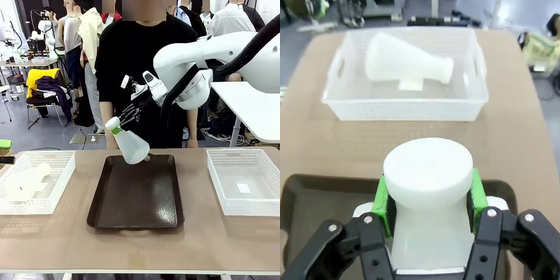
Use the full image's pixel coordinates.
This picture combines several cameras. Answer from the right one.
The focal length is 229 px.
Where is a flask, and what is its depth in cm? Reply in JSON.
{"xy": [406, 65], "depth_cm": 42.9}
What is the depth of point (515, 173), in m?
0.370
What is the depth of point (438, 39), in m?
0.476
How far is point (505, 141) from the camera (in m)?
0.404
